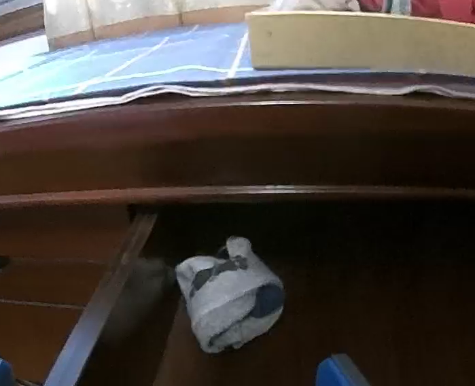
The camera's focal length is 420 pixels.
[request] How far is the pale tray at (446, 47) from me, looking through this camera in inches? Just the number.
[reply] 7.8
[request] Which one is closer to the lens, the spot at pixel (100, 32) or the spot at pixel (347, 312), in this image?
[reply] spot at pixel (347, 312)
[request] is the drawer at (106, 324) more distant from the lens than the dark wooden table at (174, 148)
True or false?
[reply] false
